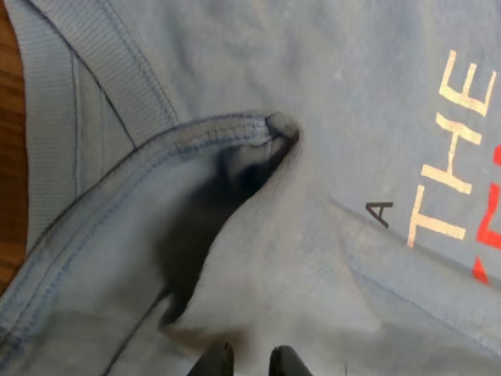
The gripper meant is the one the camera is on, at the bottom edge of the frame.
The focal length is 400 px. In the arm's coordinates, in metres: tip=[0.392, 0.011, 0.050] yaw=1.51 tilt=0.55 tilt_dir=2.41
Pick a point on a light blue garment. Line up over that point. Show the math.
Light blue garment: at (341, 280)
Spot straight below the gripper: (202, 310)
Error right in the picture ≈ 0.060 m
Error up in the picture ≈ 0.006 m
Picture right, in the arm's axes = (cos(yaw), sin(yaw)) = (cos(1.51), sin(1.51)) = (0.061, 0.998)
Picture up, in the arm's axes = (-sin(yaw), cos(yaw)) = (-0.998, 0.061)
Move = error right · picture right + error up · picture up = 0.060 · (0.061, 0.998) + 0.006 · (-0.998, 0.061) = (-0.002, 0.060) m
Goal = tip + move = (0.392, 0.011) + (-0.002, 0.060) = (0.390, 0.071) m
Distance to move = √((-0.002)² + 0.060²) = 0.060 m
Lined up to begin with (within 0.02 m)? 0.060 ≥ 0.02, so no
